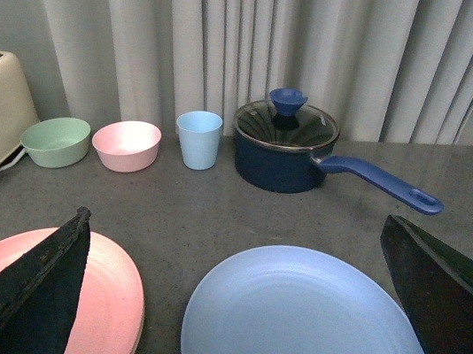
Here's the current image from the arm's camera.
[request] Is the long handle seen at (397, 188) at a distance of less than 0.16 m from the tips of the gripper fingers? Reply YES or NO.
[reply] NO
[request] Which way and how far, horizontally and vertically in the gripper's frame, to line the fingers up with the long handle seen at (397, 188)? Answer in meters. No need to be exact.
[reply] right: 0.22, down: 0.18
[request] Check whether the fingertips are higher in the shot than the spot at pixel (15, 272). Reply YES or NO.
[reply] YES
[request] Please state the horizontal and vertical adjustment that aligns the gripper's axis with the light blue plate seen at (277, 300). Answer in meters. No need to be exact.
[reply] right: 0.07, down: 0.27
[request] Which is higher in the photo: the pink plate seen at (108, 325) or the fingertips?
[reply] the fingertips
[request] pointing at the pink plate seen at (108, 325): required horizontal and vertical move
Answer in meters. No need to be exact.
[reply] left: 0.10, down: 0.26
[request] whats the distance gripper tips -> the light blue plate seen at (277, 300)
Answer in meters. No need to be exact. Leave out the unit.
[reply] 0.32
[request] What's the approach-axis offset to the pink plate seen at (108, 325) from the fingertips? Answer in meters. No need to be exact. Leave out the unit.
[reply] 0.14
